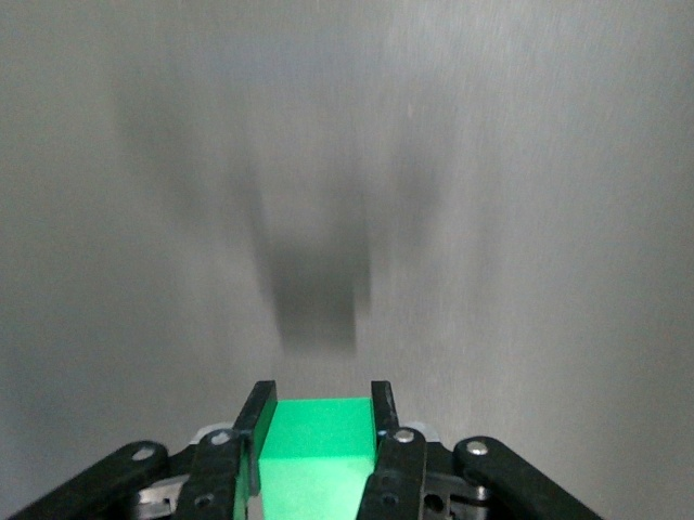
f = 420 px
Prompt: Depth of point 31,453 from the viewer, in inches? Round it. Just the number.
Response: 10

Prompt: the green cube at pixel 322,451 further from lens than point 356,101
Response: Nope.

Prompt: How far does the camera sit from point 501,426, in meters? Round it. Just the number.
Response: 0.21

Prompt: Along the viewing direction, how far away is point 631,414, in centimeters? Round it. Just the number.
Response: 20

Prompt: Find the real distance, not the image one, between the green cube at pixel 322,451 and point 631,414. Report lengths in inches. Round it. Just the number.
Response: 6

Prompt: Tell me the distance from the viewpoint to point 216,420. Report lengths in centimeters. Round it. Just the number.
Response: 22

